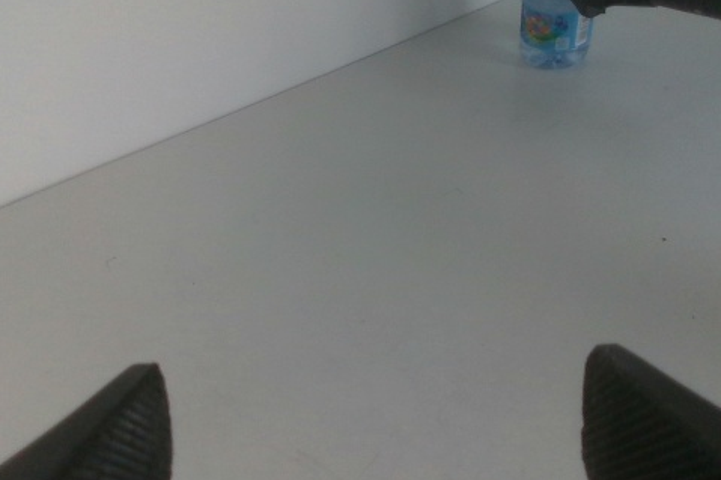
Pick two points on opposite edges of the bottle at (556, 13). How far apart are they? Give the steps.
Real size ~ 5.2 cm
Opposite edges: (521, 13), (578, 13)
Apparent size = 578 - 521 = 57 px
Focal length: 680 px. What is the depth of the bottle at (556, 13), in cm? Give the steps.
Depth = focal length * real size / apparent size = 680 * 5.2 / 57 = 62.0 cm
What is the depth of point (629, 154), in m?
0.557
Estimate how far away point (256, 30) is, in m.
0.609
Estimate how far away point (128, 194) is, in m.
0.596
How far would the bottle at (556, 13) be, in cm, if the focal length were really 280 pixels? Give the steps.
Depth = focal length * real size / apparent size = 280 * 5.2 / 57 = 25.5 cm
